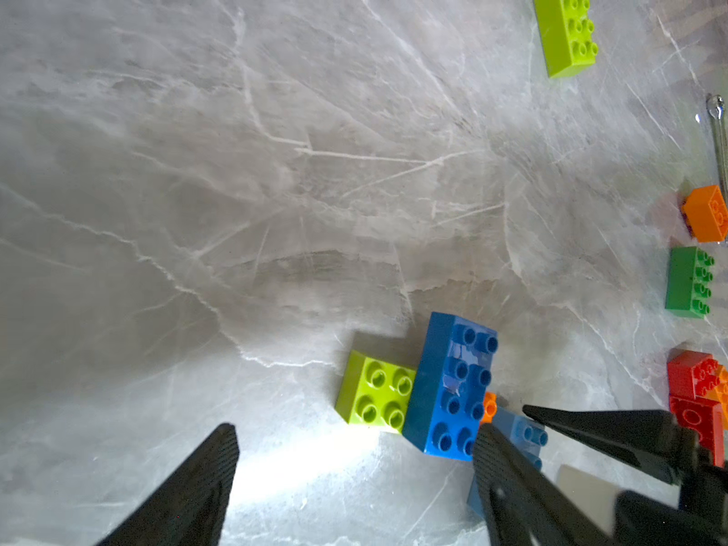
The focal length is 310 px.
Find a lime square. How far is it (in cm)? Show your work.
Pixel: (376, 391)
Edge pixels: (341, 384), (408, 402)
Apparent span = sqrt((408 - 341)**2 + (402 - 384)**2) = 69 px
True span ~ 3.7 cm
Depth = focal length * true span / apparent span = 310 * 3.7 / 69 = 16.6 cm
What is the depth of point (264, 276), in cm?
15.3
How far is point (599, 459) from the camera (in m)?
0.265
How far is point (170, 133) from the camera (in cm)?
13.8
